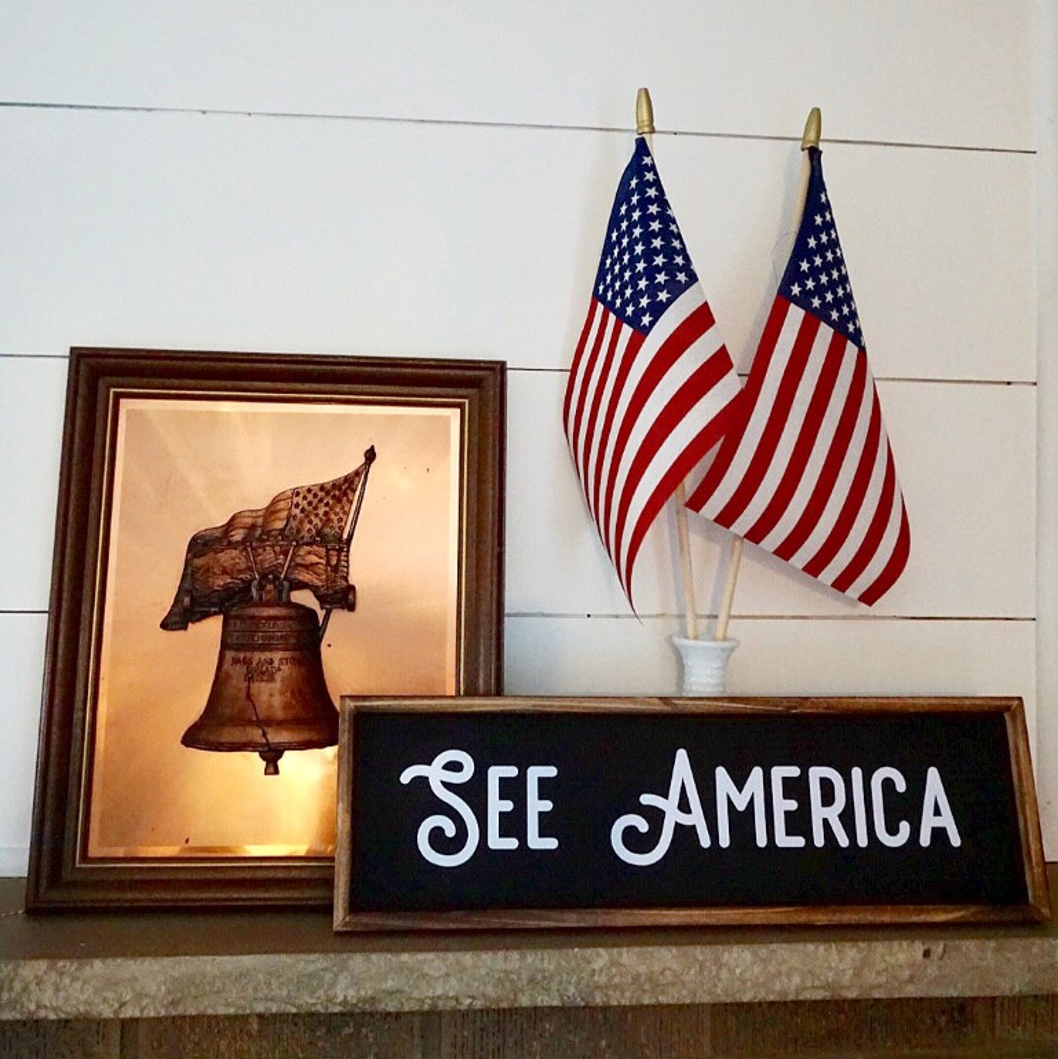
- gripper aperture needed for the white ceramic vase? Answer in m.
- 0.042 m
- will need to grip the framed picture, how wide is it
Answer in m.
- 0.369 m
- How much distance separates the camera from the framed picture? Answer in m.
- 0.976 m
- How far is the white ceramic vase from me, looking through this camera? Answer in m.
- 0.981 m
